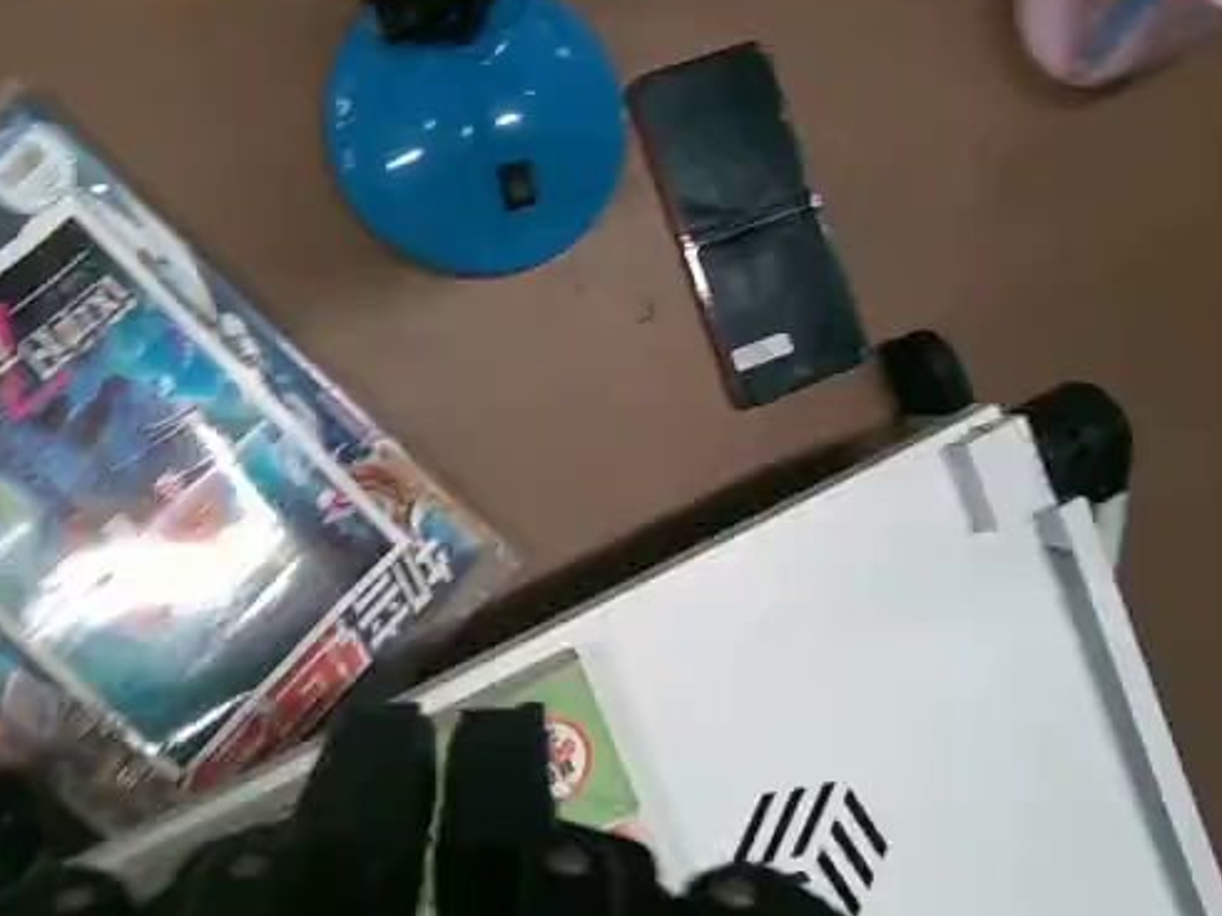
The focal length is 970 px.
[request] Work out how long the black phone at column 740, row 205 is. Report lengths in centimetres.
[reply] 16.7
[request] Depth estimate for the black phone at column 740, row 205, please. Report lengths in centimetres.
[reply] 46.8
